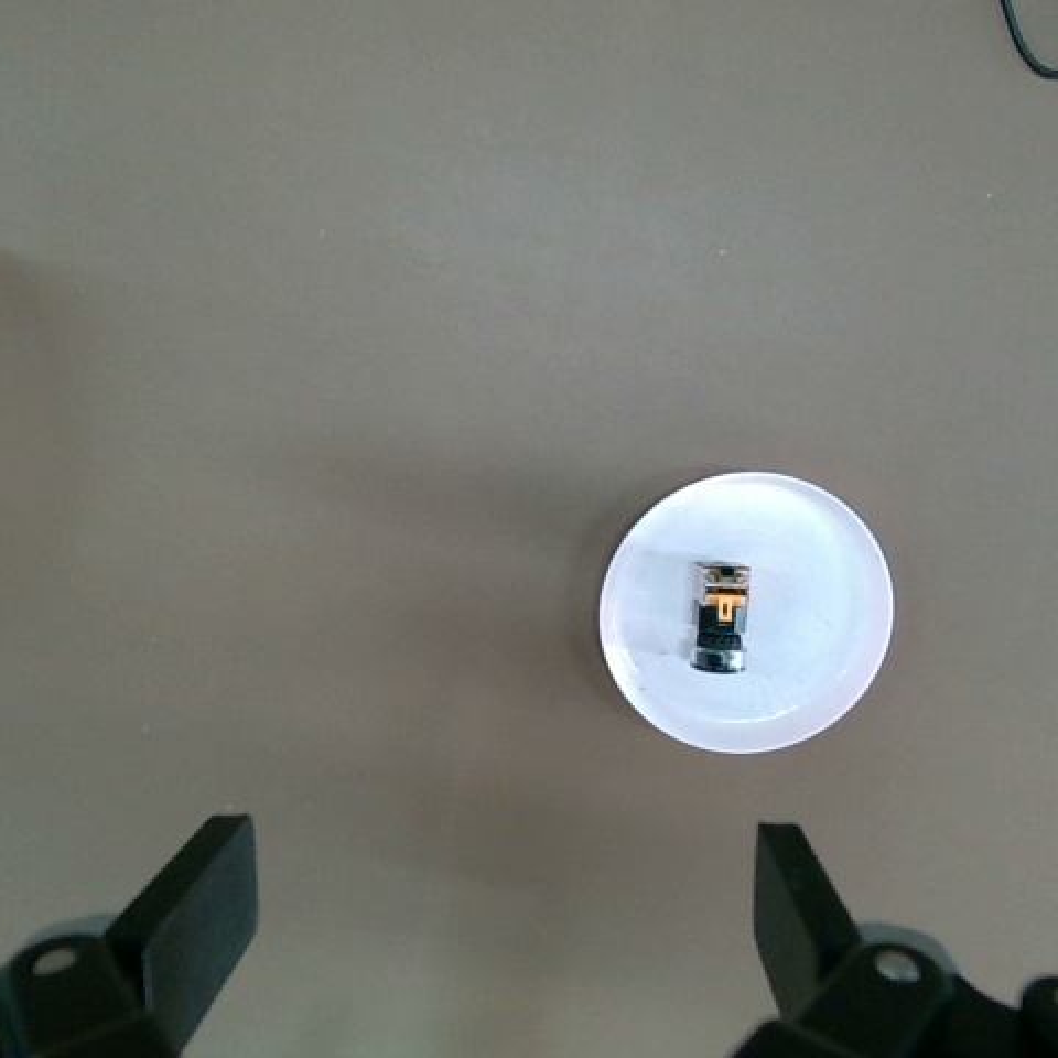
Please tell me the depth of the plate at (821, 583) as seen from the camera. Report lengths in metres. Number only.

0.546

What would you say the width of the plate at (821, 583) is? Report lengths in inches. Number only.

7.3

